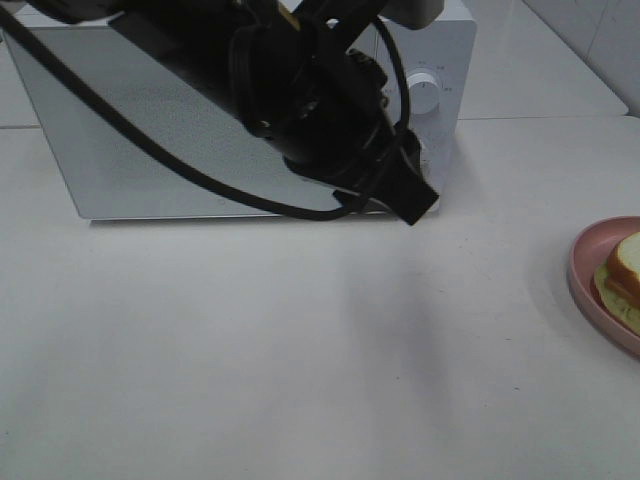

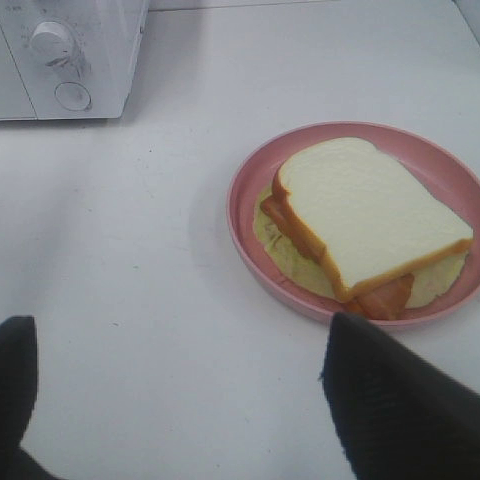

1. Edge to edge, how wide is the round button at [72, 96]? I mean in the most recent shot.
It's about 3.6 centimetres across.
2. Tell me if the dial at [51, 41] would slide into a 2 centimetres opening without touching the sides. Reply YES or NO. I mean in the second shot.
NO
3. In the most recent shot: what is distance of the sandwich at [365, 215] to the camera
That's 37.4 centimetres.
